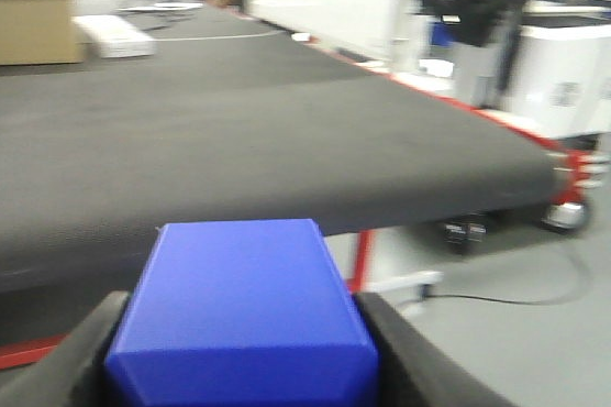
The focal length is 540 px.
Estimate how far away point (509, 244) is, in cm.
221.2
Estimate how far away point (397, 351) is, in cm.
9.0
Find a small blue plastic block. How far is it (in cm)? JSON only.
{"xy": [241, 362], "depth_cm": 8.7}
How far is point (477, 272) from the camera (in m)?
2.03
